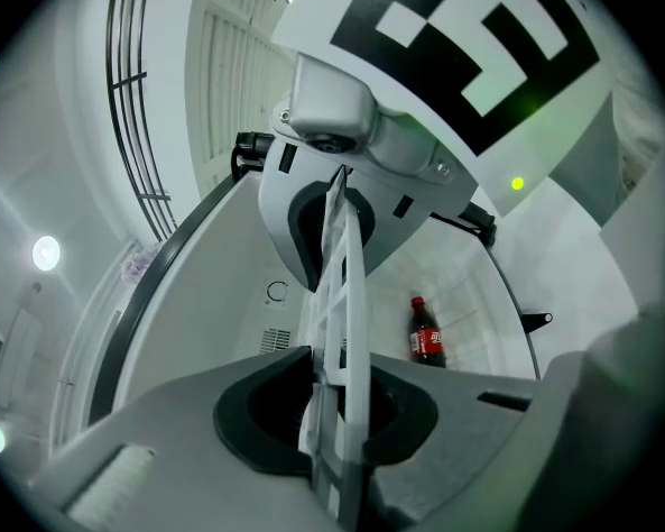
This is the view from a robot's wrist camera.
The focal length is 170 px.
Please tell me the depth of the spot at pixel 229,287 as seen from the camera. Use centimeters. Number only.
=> 19.5
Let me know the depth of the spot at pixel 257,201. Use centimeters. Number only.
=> 22.7
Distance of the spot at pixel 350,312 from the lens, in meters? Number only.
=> 0.076
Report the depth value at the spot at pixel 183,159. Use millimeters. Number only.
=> 1228
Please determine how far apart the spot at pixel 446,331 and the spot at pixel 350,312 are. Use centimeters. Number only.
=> 31.4
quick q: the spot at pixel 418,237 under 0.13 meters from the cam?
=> No.
